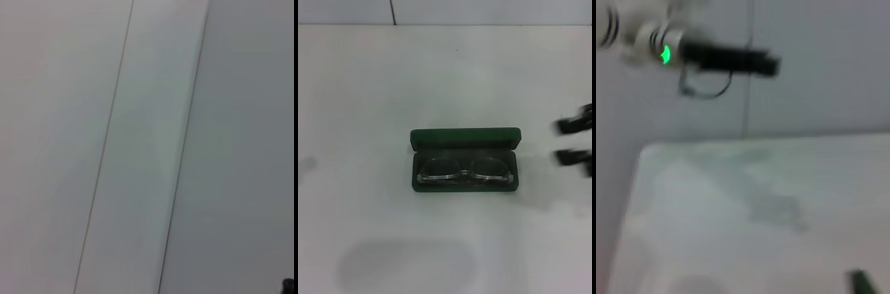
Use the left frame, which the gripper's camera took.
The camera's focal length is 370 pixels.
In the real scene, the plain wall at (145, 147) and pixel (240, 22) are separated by 0.49 metres, point to point.
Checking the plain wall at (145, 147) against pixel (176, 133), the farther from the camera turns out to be pixel (176, 133).
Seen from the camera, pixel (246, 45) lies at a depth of 1.05 metres.
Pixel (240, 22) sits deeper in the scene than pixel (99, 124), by 0.35 metres.
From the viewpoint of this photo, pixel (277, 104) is 0.99 metres away.
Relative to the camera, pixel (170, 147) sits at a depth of 1.01 metres.
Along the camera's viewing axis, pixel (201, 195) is 1.04 metres out.
